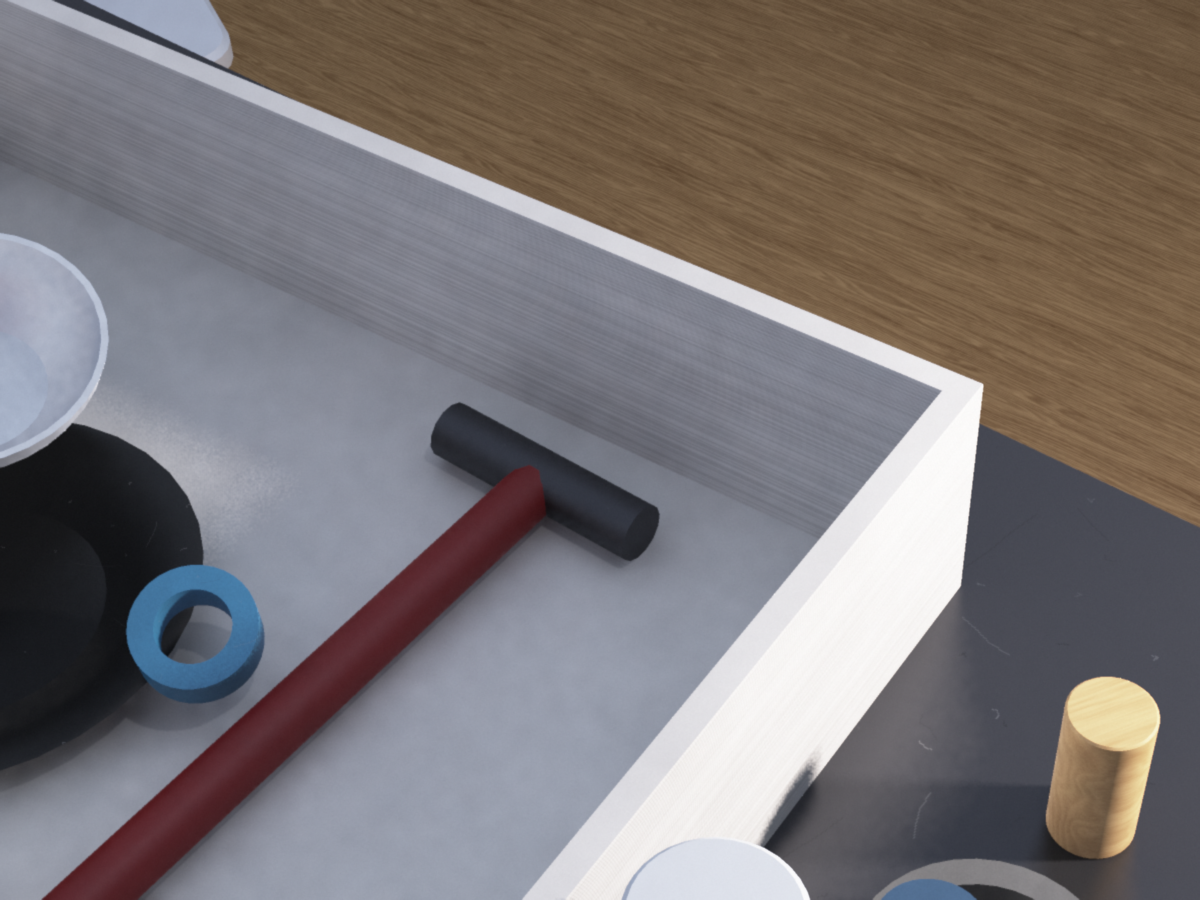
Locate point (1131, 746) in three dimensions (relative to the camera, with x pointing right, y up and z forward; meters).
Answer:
(0.192, -0.107, 0.792)

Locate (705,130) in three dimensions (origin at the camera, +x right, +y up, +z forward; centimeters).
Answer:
(13.0, 39.3, 268.8)

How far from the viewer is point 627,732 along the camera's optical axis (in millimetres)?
890

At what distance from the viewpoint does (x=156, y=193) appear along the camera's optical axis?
3.626 ft

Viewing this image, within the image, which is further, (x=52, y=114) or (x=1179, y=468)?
(x=1179, y=468)

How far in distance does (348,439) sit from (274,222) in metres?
0.12

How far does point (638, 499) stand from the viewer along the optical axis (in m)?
0.95

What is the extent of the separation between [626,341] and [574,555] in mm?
96

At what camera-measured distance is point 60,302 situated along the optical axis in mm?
937

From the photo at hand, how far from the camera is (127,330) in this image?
107.6 cm

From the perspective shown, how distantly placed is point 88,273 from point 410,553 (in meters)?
0.27

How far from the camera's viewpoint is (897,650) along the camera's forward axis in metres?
0.90

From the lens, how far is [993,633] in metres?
0.92

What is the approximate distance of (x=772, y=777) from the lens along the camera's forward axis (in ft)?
2.71

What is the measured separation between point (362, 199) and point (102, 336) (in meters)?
0.15

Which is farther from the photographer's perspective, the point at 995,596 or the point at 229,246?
the point at 229,246

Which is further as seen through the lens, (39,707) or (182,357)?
(182,357)
